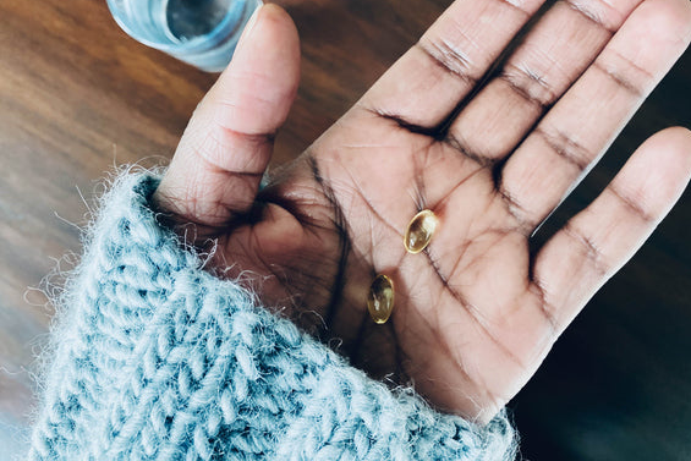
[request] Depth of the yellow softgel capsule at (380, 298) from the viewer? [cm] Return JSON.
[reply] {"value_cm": 22.4}
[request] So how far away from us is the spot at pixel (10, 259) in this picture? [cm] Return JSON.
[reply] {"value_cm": 26.0}
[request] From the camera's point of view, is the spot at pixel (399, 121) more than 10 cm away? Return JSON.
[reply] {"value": true}
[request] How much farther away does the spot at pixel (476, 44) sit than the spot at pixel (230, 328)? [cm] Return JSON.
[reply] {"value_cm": 4.0}
